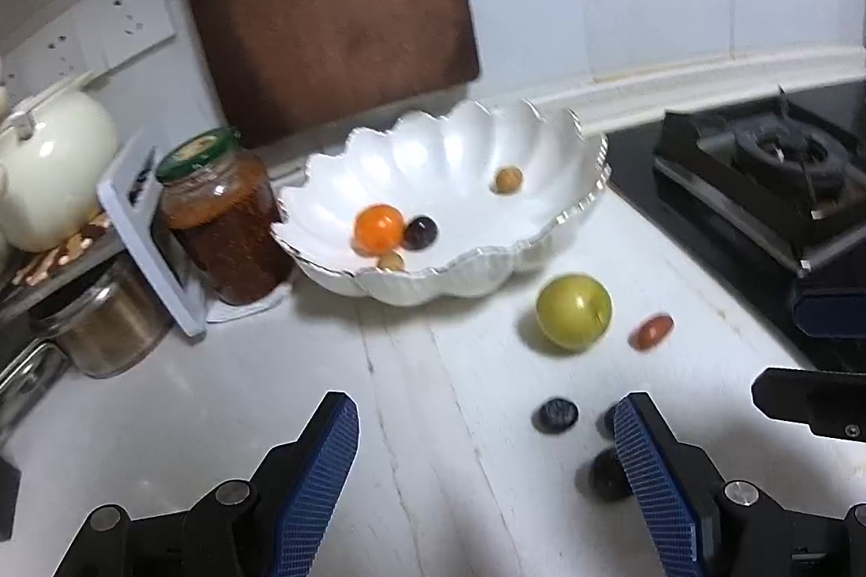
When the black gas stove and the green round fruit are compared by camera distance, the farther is the black gas stove.
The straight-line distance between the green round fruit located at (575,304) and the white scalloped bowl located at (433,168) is 27.3 centimetres.
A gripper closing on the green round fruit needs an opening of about 4.7 centimetres.
